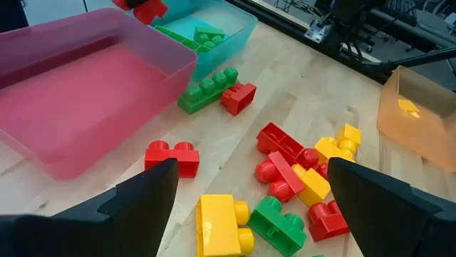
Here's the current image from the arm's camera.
Query: Suppose the red block at pixel (x=159, y=152) and the yellow block at pixel (x=317, y=189) swapped positions. From the camera's view, which side of the yellow block at pixel (x=317, y=189) would the red block at pixel (x=159, y=152) sit on, right or left?
A) left
B) right
Result: B
Query: Sweeping the long green block at pixel (x=279, y=228) closer to the red block at pixel (x=159, y=152): fingers go on which side of the long green block at pixel (x=279, y=228), left or right, in the camera view?
A) right
B) left
Result: A
